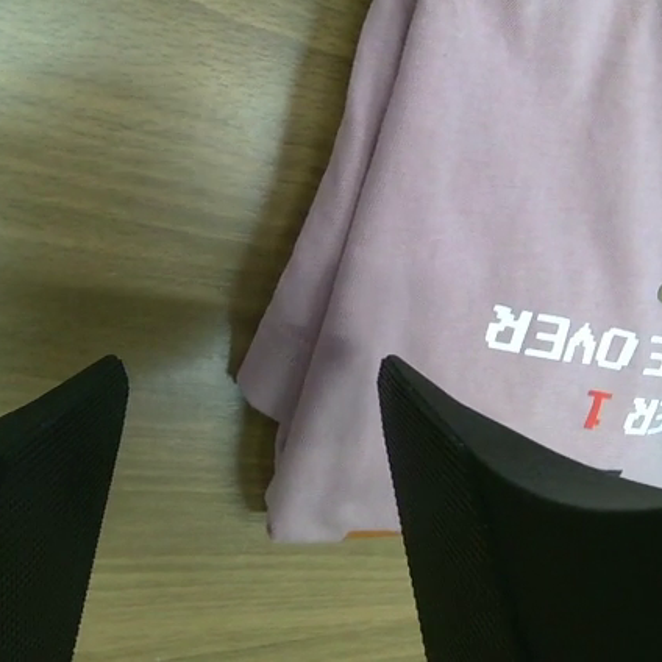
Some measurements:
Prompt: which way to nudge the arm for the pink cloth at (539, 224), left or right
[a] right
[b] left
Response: [a] right

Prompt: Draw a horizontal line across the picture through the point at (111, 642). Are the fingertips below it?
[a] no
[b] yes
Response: [a] no

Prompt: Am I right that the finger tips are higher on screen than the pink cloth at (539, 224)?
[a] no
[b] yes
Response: [a] no

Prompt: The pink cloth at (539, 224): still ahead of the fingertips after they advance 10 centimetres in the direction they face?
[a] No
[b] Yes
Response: [a] No

